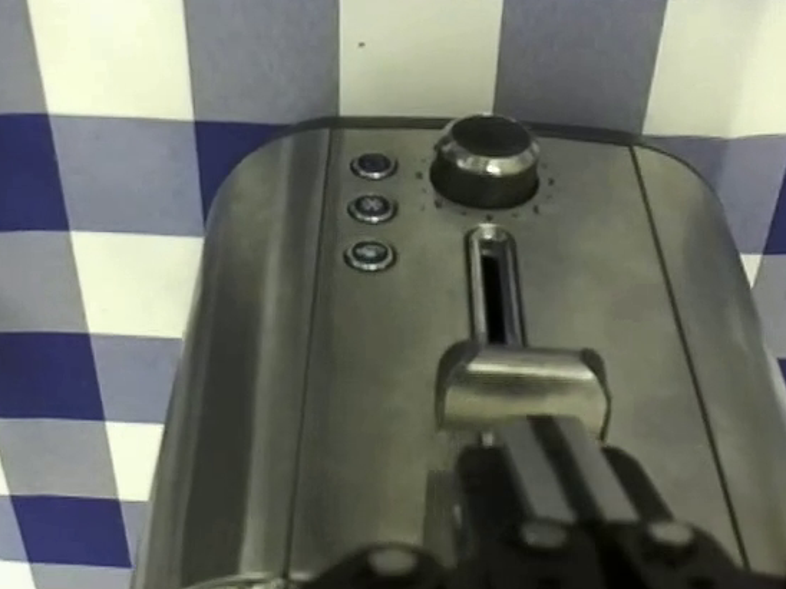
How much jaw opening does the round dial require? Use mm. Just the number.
25
